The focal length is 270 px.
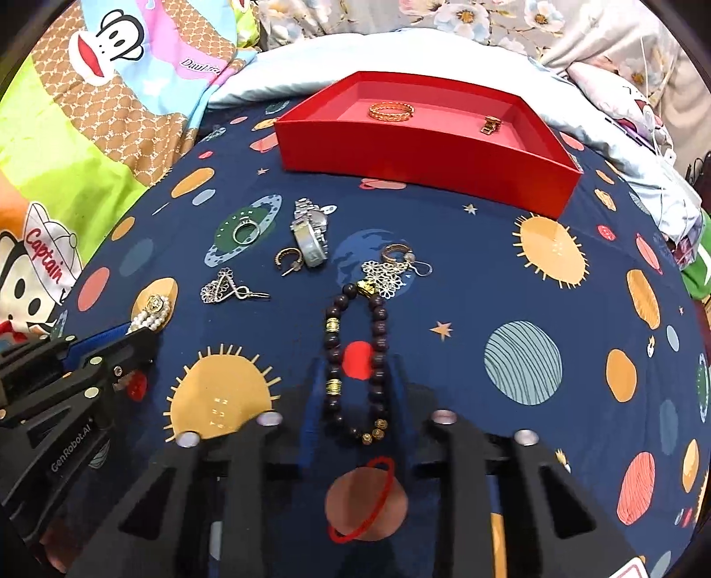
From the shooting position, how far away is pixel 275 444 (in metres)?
0.069

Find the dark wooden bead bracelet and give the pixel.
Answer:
(355, 355)

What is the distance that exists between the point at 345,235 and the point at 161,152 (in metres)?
0.384

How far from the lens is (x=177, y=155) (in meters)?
0.323

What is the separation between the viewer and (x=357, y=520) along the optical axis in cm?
8.9

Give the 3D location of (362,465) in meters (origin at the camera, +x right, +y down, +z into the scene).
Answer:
(0.002, 0.072, 0.103)

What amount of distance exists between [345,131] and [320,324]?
139 millimetres

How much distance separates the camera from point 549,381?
11.5 cm

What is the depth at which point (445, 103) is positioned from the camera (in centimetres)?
30.6

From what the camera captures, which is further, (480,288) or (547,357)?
(480,288)

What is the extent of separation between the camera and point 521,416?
4.24 inches

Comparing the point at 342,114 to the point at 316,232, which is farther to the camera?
the point at 342,114

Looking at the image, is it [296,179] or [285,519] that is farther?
[296,179]

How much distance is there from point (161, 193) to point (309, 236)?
225 millimetres

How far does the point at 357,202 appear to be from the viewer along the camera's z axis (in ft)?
0.629

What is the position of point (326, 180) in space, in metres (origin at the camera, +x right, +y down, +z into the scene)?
(-0.025, -0.096, 0.209)

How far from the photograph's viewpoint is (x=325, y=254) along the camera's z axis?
15.8 cm

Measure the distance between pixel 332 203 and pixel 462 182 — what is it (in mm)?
99
